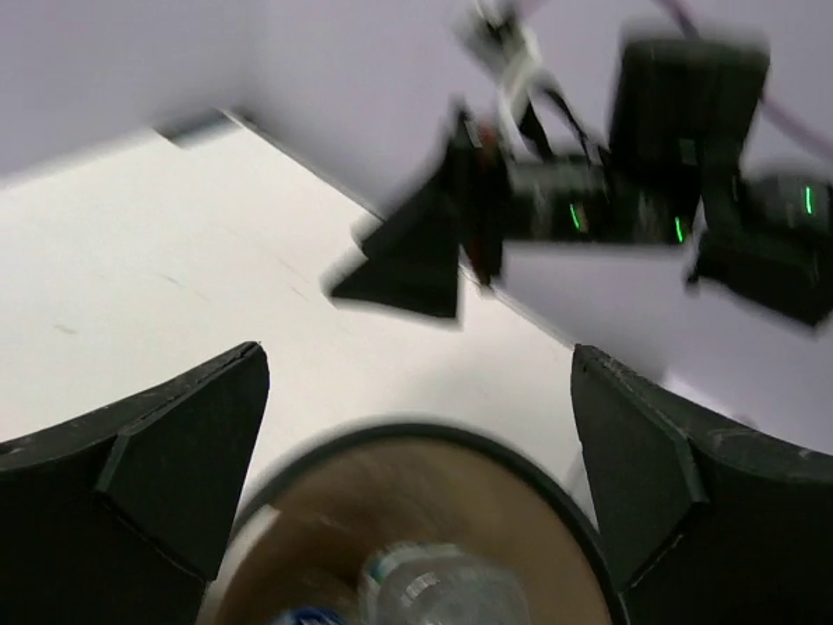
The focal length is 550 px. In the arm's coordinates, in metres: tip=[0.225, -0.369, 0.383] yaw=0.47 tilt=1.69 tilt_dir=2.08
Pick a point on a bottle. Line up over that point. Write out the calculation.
Bottle: pixel (414, 583)
Going straight down, the gripper lands: below the picture
Error right in the picture ≈ 0.045 m
Error up in the picture ≈ -0.005 m (measured in the arm's xy plane; from this camera angle, the point appears above the landing spot)
Picture right, in the arm's axes = (cos(yaw), sin(yaw)) = (cos(0.47), sin(0.47)) = (0.892, 0.453)
Picture up, in the arm's axes = (-sin(yaw), cos(yaw)) = (-0.453, 0.892)
Move = error right × picture right + error up × picture up = 0.045 × (0.892, 0.453) + (-0.005) × (-0.453, 0.892) = (0.042, 0.016) m
Target = tip + move = (0.225, -0.369) + (0.042, 0.016) = (0.267, -0.353) m
Distance to move = √(0.042² + 0.016²) = 0.045 m
Lined up before moving (within 0.02 m)? 0.045 ≥ 0.02, so no
